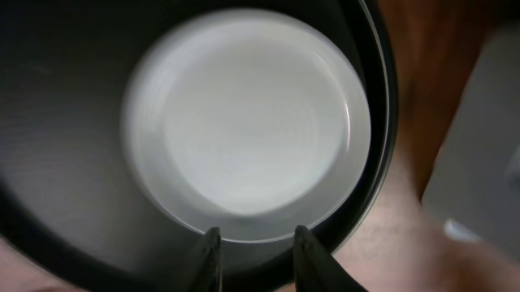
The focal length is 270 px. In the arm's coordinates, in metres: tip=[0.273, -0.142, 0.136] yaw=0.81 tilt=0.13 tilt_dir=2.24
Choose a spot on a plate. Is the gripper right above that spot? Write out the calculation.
Plate: pixel (243, 122)
Going straight down, the gripper lands at: (256, 133)
Offset right in the image ≈ -0.012 m
Offset up in the image ≈ 0.010 m
Image right, in the arm's axes = (cos(yaw), sin(yaw)) = (cos(0.81), sin(0.81)) = (0.689, 0.724)
Image up, in the arm's axes = (-sin(yaw), cos(yaw)) = (-0.724, 0.689)
Move = offset right * image right + offset up * image up = -0.012 * (0.689, 0.724) + 0.010 * (-0.724, 0.689) = (-0.016, -0.002) m
Goal = tip + move = (0.273, -0.142) + (-0.016, -0.002) = (0.257, -0.144) m
Distance to move = sqrt((-0.016)^2 + (-0.002)^2) = 0.016 m
Lined up (within 0.02 m)? 0.016 < 0.02, so yes
